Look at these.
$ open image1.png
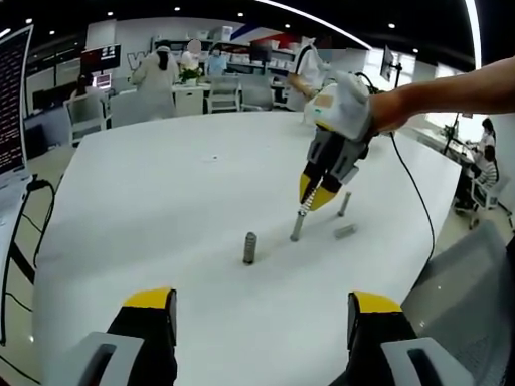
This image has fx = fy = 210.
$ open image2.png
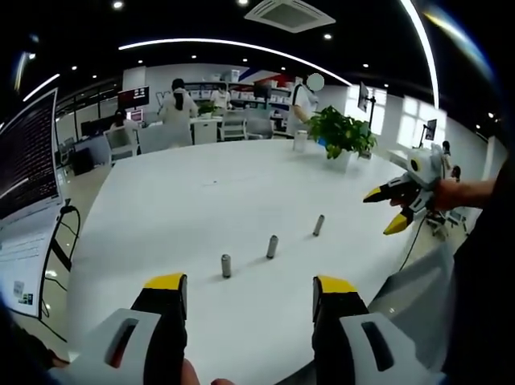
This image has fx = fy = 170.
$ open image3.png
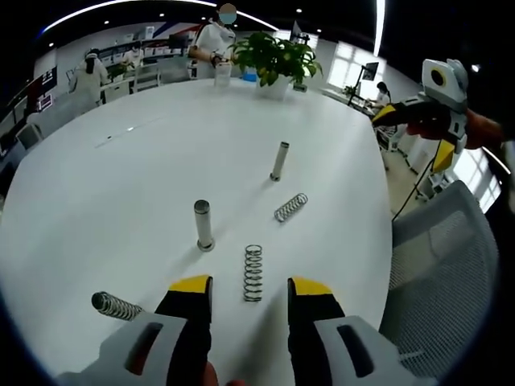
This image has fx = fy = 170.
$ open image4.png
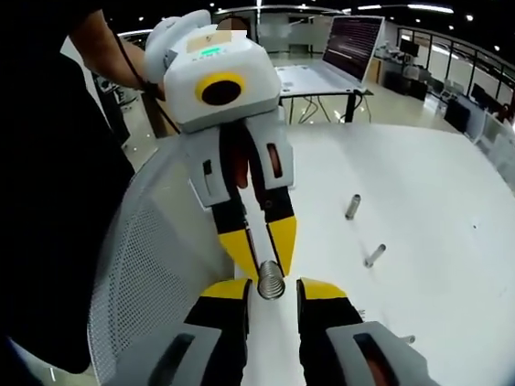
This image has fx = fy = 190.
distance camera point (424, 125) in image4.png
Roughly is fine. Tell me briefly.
219 cm or so.
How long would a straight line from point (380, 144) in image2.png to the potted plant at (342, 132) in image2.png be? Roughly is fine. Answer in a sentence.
It comes to 506 cm.
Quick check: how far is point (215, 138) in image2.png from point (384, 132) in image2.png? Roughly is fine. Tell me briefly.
Roughly 493 cm.
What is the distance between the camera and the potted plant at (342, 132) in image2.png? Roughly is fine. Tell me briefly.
Depth: 70 cm.
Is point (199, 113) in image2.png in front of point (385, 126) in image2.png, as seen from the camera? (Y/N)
Y
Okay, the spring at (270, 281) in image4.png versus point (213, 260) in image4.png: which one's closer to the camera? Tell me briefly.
The spring at (270, 281) in image4.png, it seems.
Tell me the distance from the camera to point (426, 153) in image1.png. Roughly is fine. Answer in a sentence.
It's 117 cm away.
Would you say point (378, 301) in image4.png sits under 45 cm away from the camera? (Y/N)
Y
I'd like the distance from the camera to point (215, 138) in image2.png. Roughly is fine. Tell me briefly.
About 288 cm from the camera.
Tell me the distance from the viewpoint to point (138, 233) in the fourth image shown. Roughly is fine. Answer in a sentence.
It's about 21 cm away.
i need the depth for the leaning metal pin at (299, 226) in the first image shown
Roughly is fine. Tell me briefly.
Approximately 34 cm.
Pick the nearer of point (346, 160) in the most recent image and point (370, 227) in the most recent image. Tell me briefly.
point (370, 227) in the most recent image
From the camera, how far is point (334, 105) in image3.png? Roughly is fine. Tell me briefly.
Around 104 cm.
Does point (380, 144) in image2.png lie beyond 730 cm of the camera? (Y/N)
N
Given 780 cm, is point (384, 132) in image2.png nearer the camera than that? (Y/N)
Y
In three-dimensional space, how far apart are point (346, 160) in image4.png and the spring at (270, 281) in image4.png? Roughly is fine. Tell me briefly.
Roughly 42 cm.
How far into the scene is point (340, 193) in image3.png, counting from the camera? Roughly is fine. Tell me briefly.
About 25 cm.
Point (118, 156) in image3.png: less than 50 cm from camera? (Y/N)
Y
